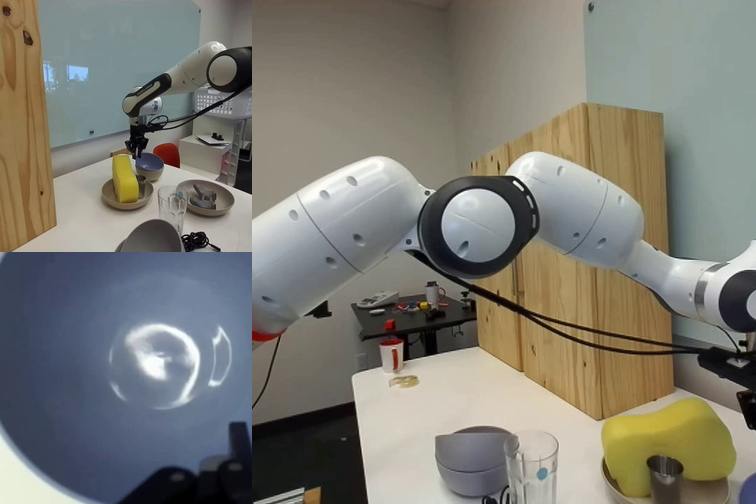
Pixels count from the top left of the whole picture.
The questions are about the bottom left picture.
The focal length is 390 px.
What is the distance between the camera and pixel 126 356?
0.25m

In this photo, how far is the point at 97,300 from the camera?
0.23 metres

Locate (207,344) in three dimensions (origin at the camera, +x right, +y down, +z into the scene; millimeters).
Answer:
(50, -21, 241)

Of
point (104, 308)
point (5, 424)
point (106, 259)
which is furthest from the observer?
point (104, 308)

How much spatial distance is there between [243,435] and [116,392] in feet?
0.38

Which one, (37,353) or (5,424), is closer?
(5,424)

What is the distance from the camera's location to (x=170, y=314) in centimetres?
24.0

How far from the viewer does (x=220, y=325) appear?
0.23 meters

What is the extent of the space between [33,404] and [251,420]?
11.5cm

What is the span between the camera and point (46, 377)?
0.22m

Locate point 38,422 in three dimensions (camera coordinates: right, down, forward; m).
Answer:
(-0.042, 0.023, 0.211)

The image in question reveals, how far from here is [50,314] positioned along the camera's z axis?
0.715ft

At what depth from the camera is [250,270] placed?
19.7cm

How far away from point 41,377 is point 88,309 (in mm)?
46

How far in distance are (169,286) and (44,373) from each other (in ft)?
0.28

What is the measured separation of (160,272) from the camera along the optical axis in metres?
0.23

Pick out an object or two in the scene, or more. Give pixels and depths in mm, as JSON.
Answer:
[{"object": "blue bowl", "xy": [147, 353], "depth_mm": 248}]

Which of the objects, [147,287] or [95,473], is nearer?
[95,473]
